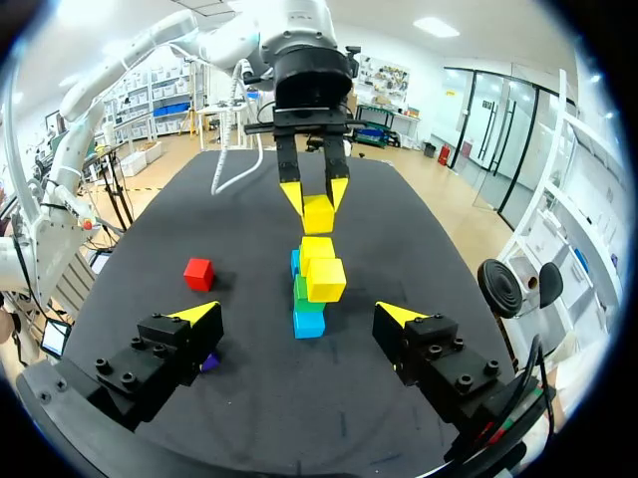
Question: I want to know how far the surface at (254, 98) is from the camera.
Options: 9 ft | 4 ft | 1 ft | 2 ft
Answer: 9 ft

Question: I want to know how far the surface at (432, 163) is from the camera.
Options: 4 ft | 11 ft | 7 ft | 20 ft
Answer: 11 ft

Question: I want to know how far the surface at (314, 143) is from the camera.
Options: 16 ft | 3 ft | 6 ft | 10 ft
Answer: 10 ft

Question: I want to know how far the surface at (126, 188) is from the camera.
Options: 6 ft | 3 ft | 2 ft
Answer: 6 ft

